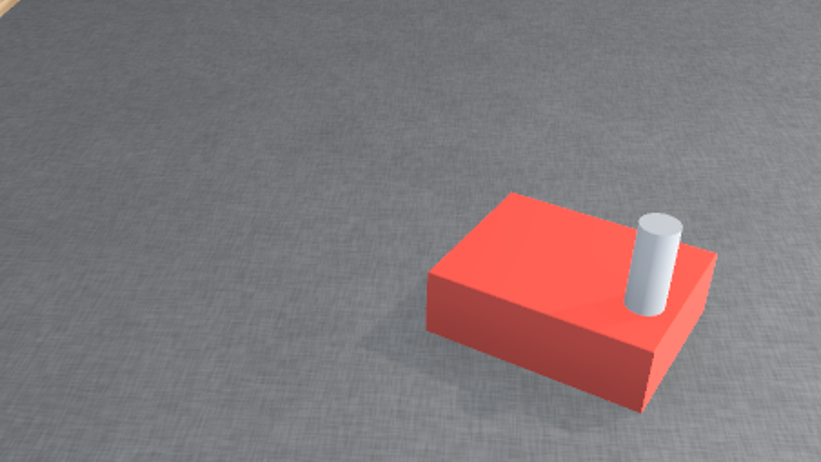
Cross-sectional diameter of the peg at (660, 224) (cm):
1.9
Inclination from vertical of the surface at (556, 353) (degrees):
0
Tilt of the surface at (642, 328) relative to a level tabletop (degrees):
0
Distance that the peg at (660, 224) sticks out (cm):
4.4
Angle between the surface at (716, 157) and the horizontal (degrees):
0
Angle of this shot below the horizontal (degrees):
32
